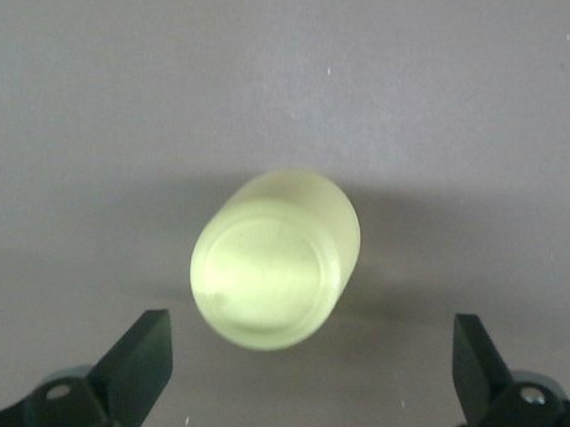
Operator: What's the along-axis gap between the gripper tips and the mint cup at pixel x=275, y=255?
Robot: 0.6 centimetres along the approach axis.
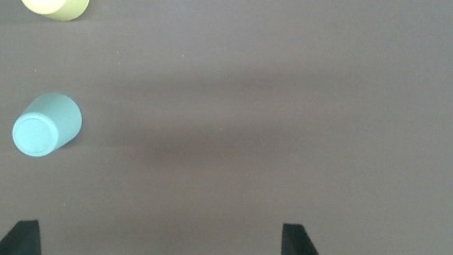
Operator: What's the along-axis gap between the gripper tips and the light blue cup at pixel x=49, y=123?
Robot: 32.8 centimetres along the approach axis.
